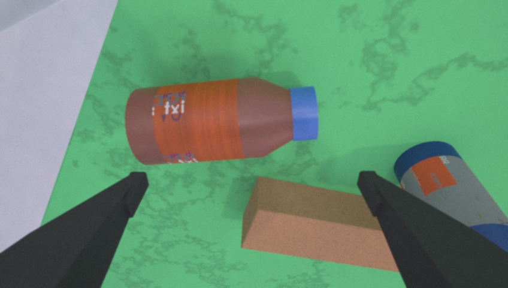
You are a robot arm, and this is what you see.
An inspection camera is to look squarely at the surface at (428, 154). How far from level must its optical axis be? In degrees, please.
0°
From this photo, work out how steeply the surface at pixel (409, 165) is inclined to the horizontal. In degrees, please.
89°
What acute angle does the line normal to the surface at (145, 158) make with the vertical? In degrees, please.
14°
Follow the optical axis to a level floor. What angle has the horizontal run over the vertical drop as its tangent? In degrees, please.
41°
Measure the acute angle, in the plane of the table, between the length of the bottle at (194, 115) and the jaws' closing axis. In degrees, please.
7°
